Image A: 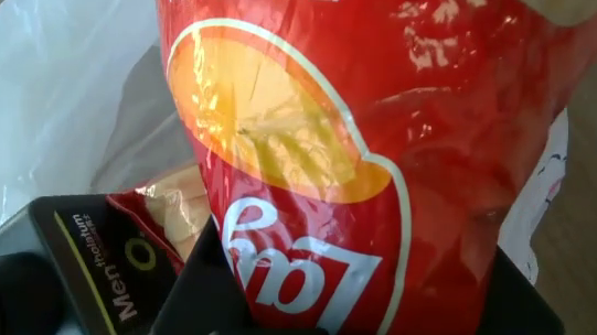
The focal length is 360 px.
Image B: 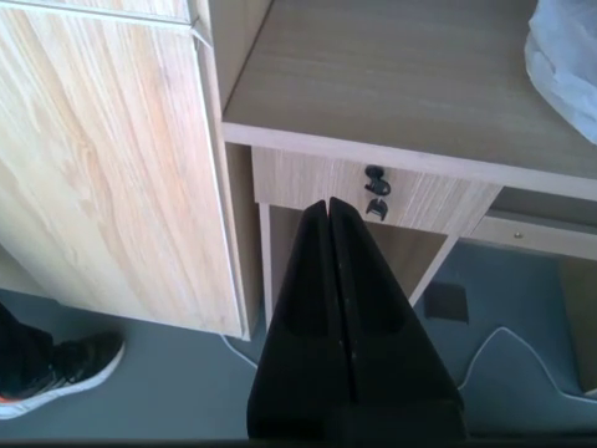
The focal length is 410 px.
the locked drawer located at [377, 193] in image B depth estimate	449 mm
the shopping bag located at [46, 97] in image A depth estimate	191 mm
